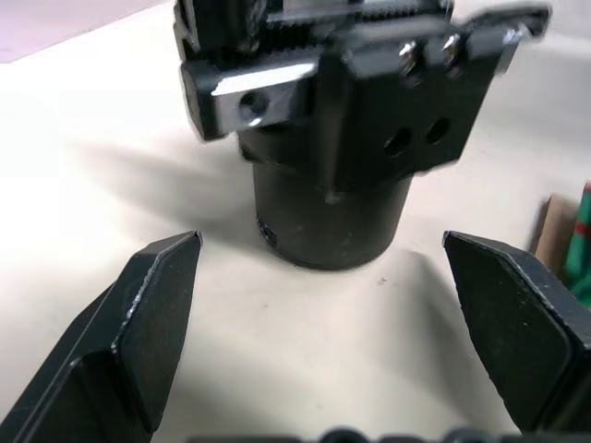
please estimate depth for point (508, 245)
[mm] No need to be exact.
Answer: Close to 82 mm.
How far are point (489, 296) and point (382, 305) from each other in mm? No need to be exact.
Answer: Close to 32 mm.
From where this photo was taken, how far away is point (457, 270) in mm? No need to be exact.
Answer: Depth: 92 mm.
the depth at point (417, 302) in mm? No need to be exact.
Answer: Estimated at 105 mm.
